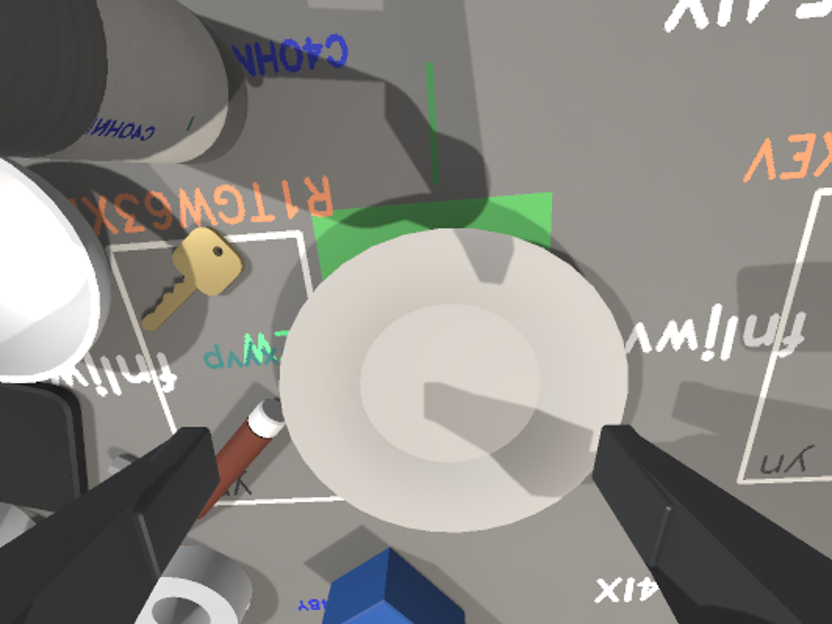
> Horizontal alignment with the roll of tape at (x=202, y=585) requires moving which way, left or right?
left
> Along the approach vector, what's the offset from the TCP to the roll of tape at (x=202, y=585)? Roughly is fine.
63 millimetres
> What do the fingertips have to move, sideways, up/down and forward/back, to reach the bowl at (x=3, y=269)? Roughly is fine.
165 millimetres left, 34 millimetres up and 78 millimetres forward
